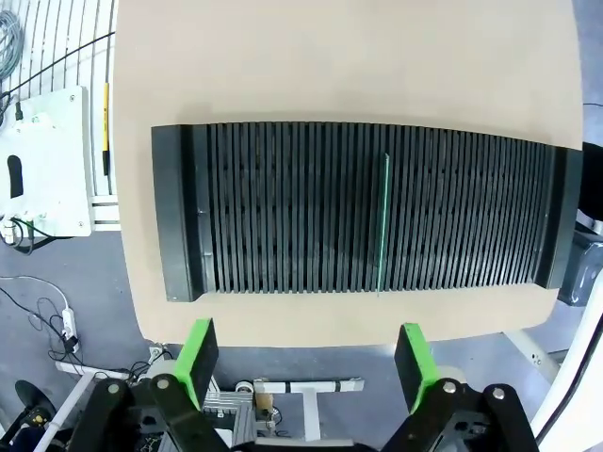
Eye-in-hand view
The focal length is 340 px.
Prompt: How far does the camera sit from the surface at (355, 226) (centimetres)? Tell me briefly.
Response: Roughly 34.3 cm from the viewpoint.

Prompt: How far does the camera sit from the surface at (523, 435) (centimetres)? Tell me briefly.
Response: Roughly 6.6 cm from the viewpoint.

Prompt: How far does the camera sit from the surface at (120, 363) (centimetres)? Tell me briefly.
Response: Roughly 145.1 cm from the viewpoint.

